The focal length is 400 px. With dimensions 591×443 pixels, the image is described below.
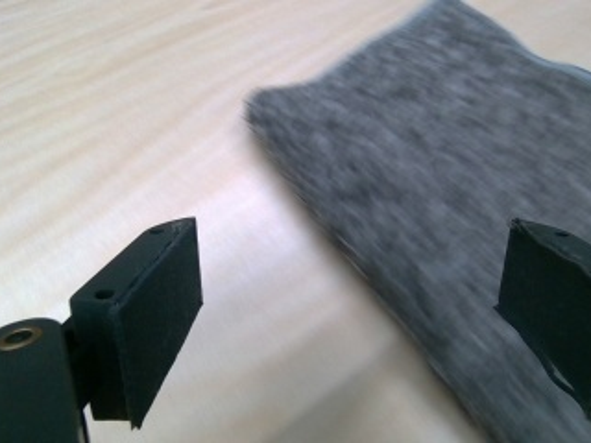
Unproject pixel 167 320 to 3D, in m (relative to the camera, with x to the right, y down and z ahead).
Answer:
(-0.026, 0.020, 0.083)

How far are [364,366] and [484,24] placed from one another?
0.196 m

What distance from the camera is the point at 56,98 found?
19.4 centimetres

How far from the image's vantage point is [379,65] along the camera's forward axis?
7.91 inches

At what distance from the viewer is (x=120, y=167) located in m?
0.174

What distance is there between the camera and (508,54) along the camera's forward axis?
0.205 m

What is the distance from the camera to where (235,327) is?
0.141m

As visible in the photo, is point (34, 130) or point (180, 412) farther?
point (34, 130)

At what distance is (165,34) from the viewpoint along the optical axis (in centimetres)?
21.5

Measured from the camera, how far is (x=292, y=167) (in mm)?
170

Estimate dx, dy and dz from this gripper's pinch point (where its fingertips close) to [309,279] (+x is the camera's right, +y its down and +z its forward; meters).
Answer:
(-0.010, 0.014, 0.035)

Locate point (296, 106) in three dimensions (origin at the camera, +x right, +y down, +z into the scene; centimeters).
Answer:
(0.1, -5.3, 18.6)

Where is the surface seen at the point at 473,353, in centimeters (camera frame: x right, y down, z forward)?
(6.0, 4.5, 13.2)

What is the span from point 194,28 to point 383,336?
184 millimetres

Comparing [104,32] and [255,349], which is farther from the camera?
[104,32]

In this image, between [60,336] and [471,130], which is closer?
[60,336]

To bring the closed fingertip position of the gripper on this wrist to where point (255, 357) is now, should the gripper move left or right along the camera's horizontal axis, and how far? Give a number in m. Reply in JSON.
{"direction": "left", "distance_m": 0.029}

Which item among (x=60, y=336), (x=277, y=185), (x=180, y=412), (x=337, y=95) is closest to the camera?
(x=60, y=336)

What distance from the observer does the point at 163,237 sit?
0.090 metres

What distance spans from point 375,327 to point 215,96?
0.129 metres

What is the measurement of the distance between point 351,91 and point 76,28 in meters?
0.151

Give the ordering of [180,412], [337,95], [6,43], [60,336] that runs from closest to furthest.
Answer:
1. [60,336]
2. [180,412]
3. [337,95]
4. [6,43]

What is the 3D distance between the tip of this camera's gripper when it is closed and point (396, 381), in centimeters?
5.2

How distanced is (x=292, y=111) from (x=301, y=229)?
60 millimetres

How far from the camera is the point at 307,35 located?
0.213 m

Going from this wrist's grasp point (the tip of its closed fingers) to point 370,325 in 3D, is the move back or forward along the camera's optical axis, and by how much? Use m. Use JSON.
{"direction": "forward", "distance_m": 0.027}

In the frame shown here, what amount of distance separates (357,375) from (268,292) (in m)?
0.042
